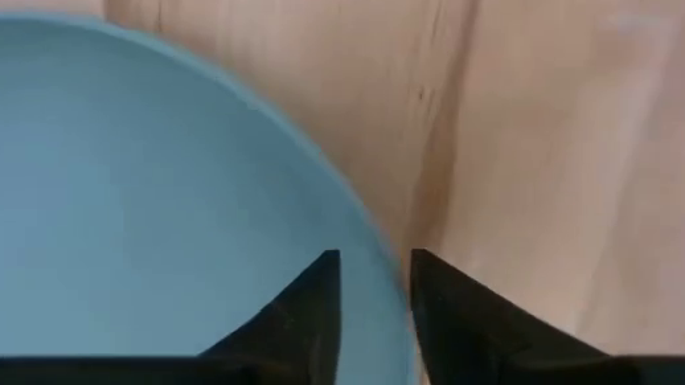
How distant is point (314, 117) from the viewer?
0.12 m

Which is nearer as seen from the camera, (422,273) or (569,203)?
(422,273)

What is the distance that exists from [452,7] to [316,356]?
0.09 m

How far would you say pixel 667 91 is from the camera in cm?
10.7

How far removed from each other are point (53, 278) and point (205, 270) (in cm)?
5.0

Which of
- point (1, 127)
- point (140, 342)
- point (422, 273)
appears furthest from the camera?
point (140, 342)

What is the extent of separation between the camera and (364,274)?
116 millimetres

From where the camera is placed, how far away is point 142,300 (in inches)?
5.11

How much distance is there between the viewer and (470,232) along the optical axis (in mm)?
124

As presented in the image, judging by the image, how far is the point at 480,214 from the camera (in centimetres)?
12.2

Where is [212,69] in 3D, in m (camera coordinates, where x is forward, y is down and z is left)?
(0.107, -0.031, 0.033)

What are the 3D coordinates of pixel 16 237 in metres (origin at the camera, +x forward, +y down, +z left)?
(0.126, 0.013, 0.097)

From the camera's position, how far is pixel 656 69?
10.5cm

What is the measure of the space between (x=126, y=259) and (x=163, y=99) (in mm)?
51

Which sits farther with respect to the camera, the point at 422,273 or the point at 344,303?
the point at 344,303

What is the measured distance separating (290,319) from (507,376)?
0.03m

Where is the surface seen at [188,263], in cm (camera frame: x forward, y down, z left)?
(12.4, 2.1, 4.5)

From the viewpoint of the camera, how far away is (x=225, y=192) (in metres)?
0.11

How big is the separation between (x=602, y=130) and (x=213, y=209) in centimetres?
10.5

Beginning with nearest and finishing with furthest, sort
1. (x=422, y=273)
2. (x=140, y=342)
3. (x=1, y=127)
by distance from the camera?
(x=422, y=273) → (x=1, y=127) → (x=140, y=342)

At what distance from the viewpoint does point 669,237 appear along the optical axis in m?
0.12

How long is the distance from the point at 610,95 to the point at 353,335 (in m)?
0.09
